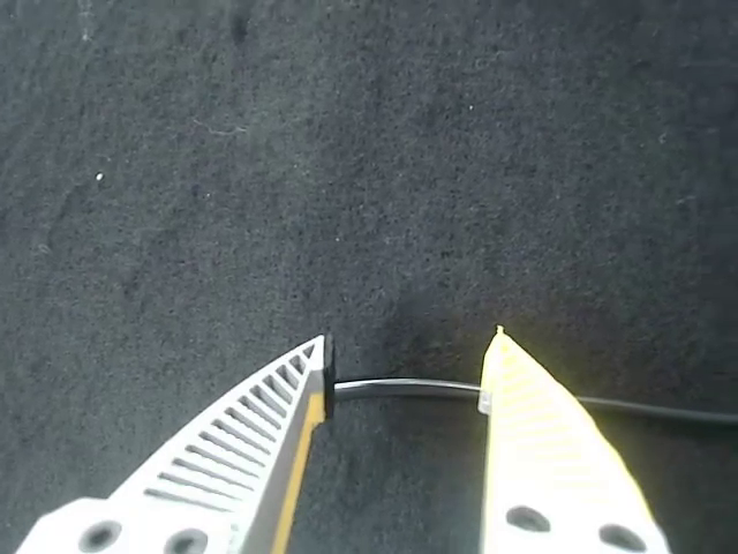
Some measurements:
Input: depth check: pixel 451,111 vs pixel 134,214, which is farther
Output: pixel 134,214
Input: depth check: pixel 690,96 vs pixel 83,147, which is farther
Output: pixel 83,147
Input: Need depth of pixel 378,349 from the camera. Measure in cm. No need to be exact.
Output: 14 cm
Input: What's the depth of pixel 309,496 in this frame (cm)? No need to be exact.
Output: 14 cm
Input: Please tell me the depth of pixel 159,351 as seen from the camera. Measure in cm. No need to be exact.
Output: 16 cm
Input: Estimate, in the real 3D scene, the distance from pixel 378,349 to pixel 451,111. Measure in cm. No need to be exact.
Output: 7 cm
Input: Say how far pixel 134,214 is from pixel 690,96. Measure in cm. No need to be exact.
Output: 15 cm
